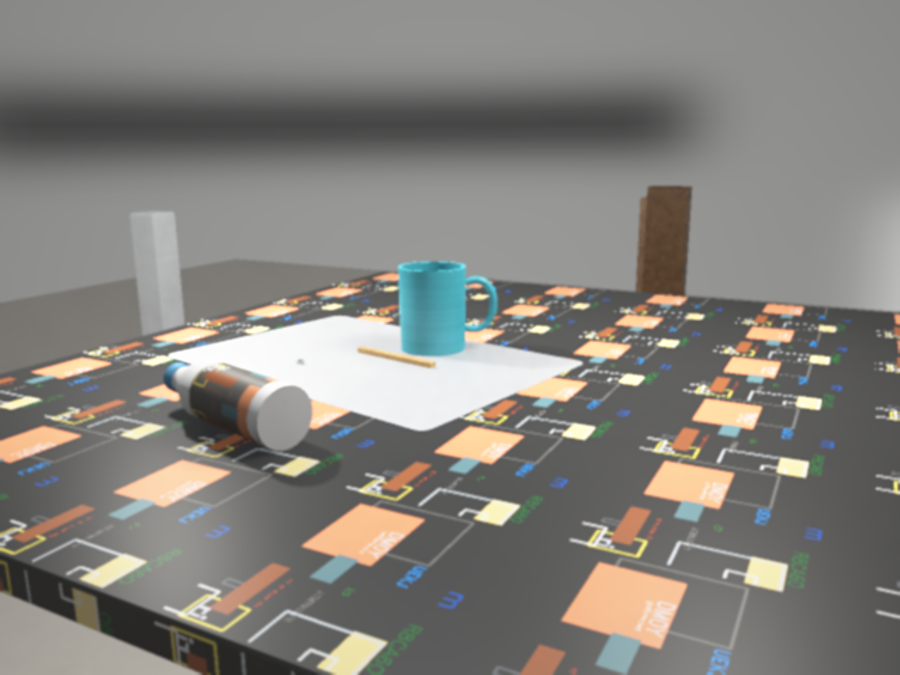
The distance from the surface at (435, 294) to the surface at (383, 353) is 0.098 m.
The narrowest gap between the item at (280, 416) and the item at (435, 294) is 0.264 m.
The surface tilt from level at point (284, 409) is 90°.
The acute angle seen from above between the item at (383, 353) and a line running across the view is 38°.
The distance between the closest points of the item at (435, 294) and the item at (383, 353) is 0.024 m.
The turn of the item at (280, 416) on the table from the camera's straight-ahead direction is 48°.
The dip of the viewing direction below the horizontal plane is 14°.
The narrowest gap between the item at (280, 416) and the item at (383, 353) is 0.230 m.
